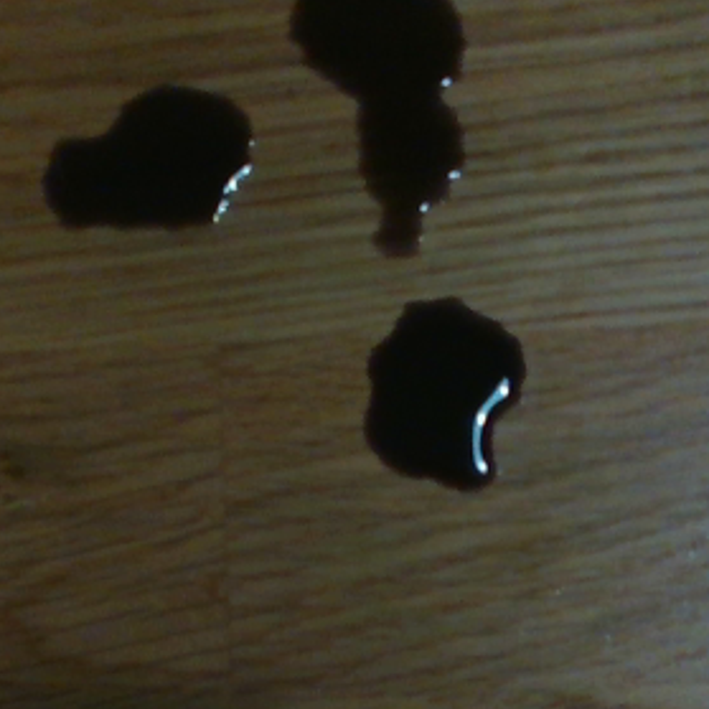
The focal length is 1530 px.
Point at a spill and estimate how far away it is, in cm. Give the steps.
Pixel: (174, 161)
Edges: (52, 157), (250, 157)
Span in pixels = 250 - 52 = 198 px
True span ≈ 3.0 cm
Depth = focal length * true span / span in pixels = 1530 * 3.0 / 198 = 23.2 cm
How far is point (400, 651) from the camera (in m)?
0.228
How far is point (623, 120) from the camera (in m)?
0.231
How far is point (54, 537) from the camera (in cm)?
22.9
